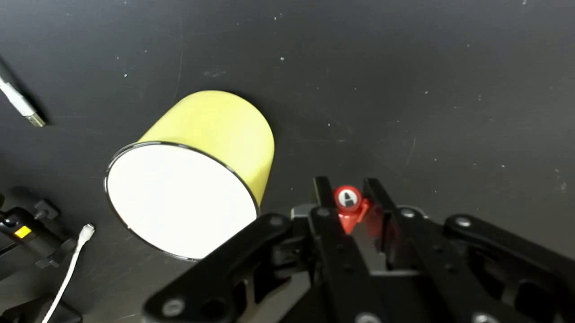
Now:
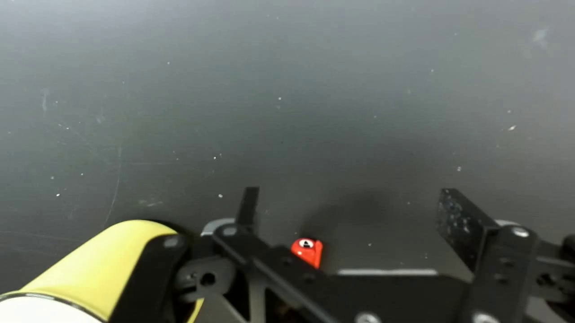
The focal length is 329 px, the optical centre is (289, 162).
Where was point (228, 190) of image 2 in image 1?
[289, 52]
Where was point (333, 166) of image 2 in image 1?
[395, 14]
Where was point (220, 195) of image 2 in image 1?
[282, 58]
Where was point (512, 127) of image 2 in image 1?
out of view
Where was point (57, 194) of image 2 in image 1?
[125, 75]
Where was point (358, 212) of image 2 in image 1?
[417, 61]
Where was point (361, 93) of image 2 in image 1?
out of view
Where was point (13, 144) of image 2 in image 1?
[73, 25]
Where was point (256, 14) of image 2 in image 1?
out of view
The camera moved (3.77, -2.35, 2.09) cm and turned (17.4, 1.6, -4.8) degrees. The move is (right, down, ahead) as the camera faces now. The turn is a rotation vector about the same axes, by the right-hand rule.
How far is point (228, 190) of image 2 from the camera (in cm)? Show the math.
In image 1: (289, 52)
Lens distortion: small
Corrected for the turn = (289, 52) rotated by (-17.4, -1.6, 4.8) degrees = (285, 156)
Shift in x = 285 - 228 = 57 px
Pixels from centre = 285 - 289 = -4 px
Depth = (focal length * move right - pixels from centre * move ahead) / shift = (329 * 3.77 - (-4) * 2.09) / 57 = (1240.33 - (-8.36)) / 57 = 1248.69 / 57 = 21.9 cm
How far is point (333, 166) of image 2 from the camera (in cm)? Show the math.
In image 1: (395, 14)
Lens distortion: small
Corrected for the turn = (395, 14) rotated by (-17.4, -1.6, 4.8) degrees = (384, 131)
Shift in x = 384 - 333 = 51 px
Pixels from centre = 384 - 289 = 95 px
Depth = (focal length * move right - pixels from centre * move ahead) / shift = (329 * 3.77 - 95 * 2.09) / 51 = (1240.33 - 198.55) / 51 = 1041.78 / 51 = 20.4 cm
